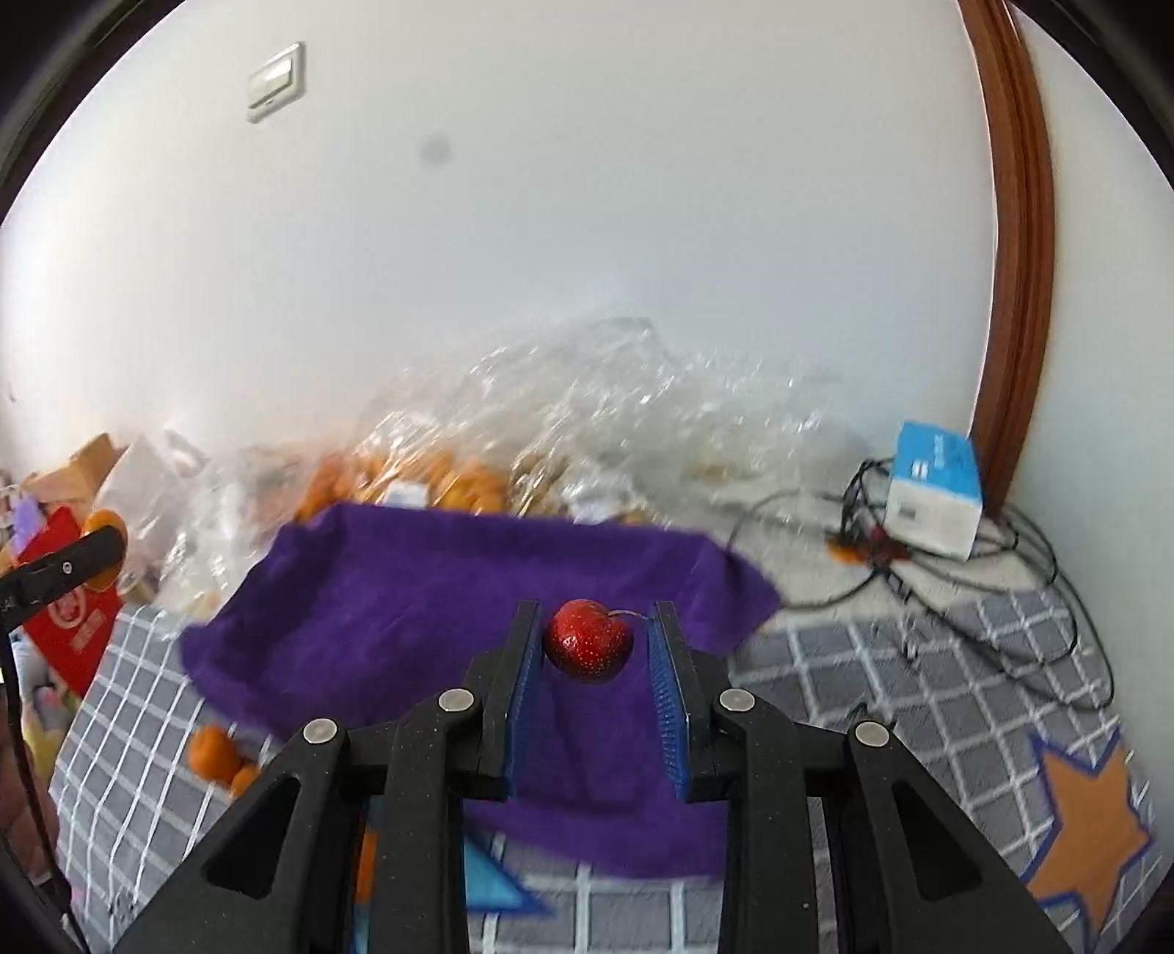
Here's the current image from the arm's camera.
The distance from the camera to the red berry seen at column 588, row 643 is 11 centimeters.
The distance from the camera to the purple towel seen at column 368, row 610 is 30 centimeters.
The physical width of the red berry seen at column 588, row 643 comes out to 2 centimeters.
